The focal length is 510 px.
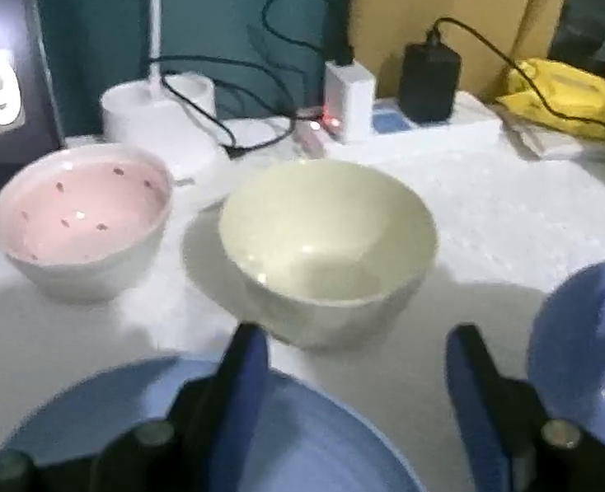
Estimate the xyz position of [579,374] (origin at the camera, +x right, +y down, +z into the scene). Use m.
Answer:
(0.145, 0.071, 0.235)

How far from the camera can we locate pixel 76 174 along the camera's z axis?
32.8cm

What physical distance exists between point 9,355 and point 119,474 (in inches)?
9.55

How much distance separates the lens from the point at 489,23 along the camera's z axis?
0.431 meters

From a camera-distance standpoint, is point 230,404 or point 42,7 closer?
point 230,404

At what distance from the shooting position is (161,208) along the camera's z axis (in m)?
0.315

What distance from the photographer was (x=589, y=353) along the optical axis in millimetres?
234

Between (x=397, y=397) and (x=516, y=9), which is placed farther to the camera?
(x=516, y=9)

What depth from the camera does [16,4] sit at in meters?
0.309

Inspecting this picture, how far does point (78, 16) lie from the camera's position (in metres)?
0.360

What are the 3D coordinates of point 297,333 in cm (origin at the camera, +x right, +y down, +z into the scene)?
(-0.3, 4.4, 25.6)

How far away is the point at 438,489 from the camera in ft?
0.718

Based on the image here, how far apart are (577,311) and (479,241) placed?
14.3 centimetres

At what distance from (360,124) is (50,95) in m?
0.246

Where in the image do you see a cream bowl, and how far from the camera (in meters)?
(327, 241), 0.337 meters

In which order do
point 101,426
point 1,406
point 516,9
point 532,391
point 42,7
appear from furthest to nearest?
1. point 516,9
2. point 42,7
3. point 1,406
4. point 101,426
5. point 532,391

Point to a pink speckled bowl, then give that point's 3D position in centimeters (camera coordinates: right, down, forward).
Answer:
(84,217), at (-15.7, -1.9, 33.9)

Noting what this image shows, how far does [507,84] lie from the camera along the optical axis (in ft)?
1.621

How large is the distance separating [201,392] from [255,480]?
0.135 metres
